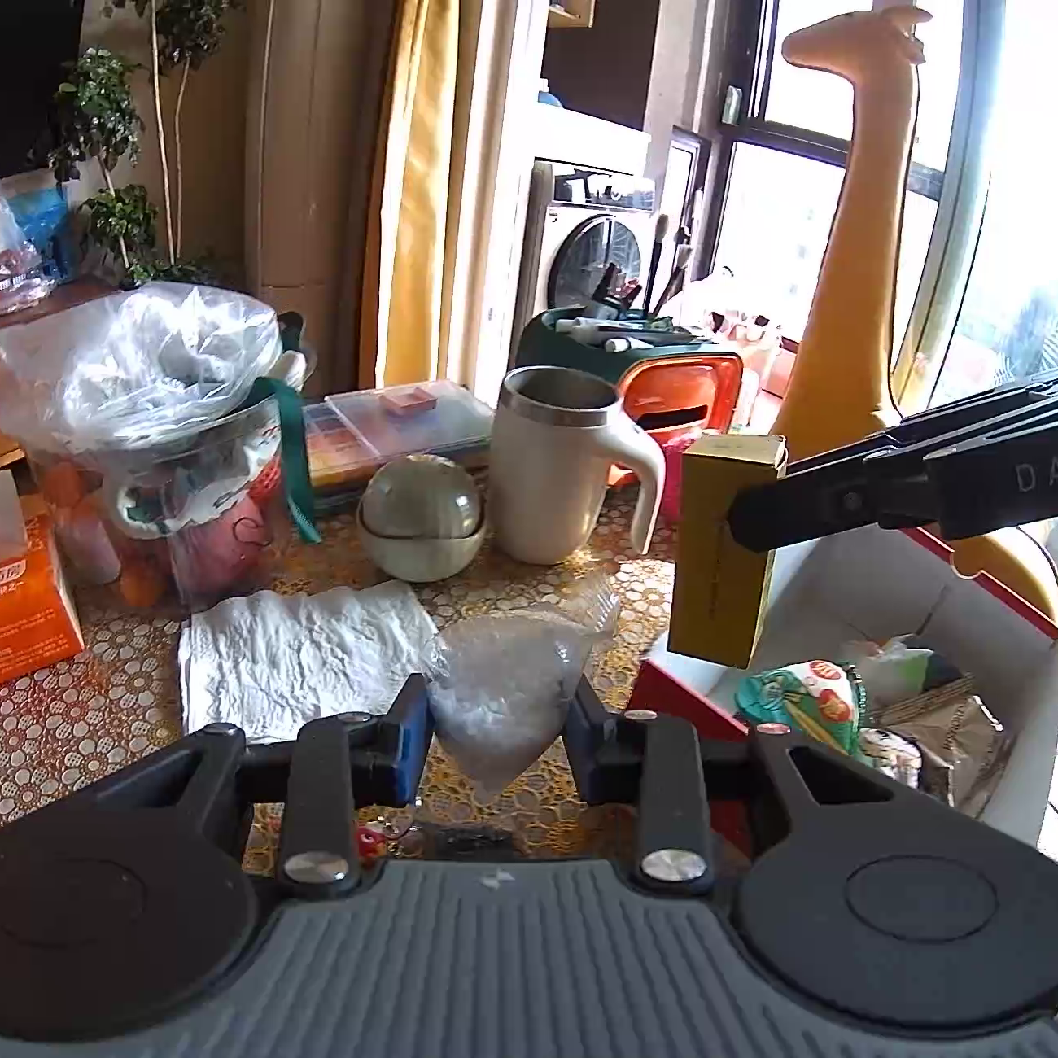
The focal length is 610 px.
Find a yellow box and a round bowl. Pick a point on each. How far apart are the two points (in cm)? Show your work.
Yellow box: pixel (723, 548), depth ≈ 17.6 cm
Round bowl: pixel (421, 520), depth ≈ 39.8 cm
Gap across the image ≈ 11.8 cm
Depth gap = 39.8 - 17.6 = 22.2 cm
Straight-line distance = √(gap across the image² + depth gap²) = √(11.8² + 22.2²) = 25.1 cm
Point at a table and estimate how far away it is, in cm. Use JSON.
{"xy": [13, 734], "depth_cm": 27.7}
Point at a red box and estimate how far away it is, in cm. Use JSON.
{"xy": [908, 652], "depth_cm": 33.4}
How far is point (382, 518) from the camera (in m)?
0.404
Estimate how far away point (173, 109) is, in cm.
111.8
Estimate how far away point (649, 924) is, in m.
0.050
